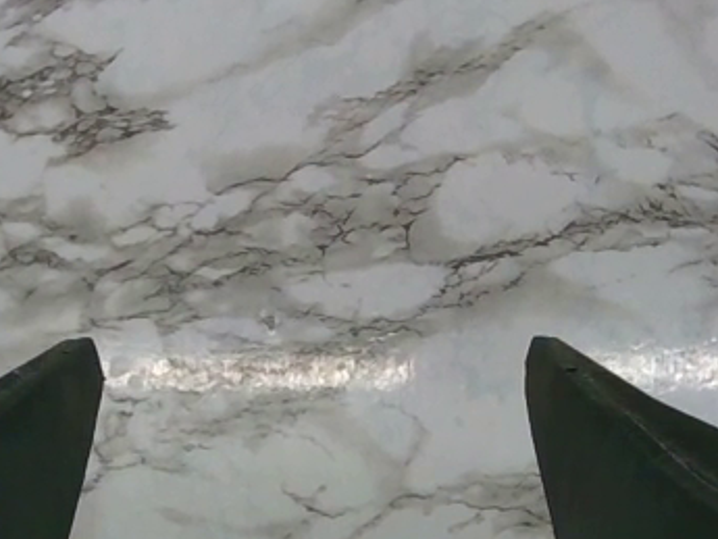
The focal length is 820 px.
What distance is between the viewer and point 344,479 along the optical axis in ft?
1.200

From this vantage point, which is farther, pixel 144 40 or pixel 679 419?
pixel 144 40

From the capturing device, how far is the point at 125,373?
39.8 cm

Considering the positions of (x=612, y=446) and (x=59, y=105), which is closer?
(x=612, y=446)

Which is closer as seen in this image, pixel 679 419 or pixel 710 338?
pixel 679 419

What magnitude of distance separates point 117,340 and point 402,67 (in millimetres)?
195

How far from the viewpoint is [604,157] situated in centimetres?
37.2

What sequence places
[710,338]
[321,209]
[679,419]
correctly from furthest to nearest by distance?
[321,209], [710,338], [679,419]

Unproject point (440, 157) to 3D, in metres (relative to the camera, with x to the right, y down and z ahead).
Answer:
(0.038, -0.053, 0.388)

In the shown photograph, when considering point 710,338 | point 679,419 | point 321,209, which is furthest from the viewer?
point 321,209

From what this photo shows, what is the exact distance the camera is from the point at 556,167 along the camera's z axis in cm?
37.5

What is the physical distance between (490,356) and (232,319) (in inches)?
4.85

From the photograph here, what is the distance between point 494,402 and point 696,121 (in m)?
0.155

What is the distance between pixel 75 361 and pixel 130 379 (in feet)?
0.876

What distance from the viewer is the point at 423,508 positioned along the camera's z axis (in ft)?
1.168

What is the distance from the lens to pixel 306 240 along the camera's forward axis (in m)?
0.393

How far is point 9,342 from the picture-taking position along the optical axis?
0.415 m

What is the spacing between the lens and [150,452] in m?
0.387

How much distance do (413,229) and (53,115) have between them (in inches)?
8.26

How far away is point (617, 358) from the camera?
0.353m

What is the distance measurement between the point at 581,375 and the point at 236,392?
11.03 inches

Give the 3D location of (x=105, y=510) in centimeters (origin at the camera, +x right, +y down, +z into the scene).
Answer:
(-12.0, 11.4, 38.6)

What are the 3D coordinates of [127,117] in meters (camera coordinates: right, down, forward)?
(-0.122, -0.081, 0.428)
